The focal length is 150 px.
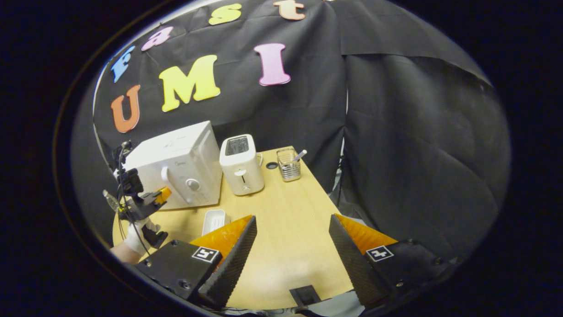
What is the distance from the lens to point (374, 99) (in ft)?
1.779

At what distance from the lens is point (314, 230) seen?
1.173 feet

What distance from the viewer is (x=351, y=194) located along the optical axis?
3.311ft

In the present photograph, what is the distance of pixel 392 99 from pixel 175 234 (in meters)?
1.022

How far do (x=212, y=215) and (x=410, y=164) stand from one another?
780 millimetres

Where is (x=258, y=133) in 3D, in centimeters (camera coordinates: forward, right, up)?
(81.8, -13.2, 16.4)

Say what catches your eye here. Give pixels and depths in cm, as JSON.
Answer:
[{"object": "white two-slot toaster", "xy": [240, 169], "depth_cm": 45.0}, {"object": "small white rectangular plastic tray", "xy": [214, 220], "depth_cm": 38.9}, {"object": "bare light wooden table", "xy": [285, 222], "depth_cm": 39.8}]

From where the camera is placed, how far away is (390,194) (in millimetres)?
582

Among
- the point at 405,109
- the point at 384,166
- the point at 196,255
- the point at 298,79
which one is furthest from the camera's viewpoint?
the point at 298,79

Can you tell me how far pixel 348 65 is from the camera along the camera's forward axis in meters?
0.609

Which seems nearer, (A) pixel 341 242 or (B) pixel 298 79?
(A) pixel 341 242

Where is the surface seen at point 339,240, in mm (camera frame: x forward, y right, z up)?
(101, 49, -80)

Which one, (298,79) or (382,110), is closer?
(382,110)

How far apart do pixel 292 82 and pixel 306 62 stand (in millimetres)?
170

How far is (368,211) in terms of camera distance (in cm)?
78.9

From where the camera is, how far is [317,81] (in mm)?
710

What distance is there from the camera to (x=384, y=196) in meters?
0.631

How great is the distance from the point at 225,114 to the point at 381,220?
3.716 feet
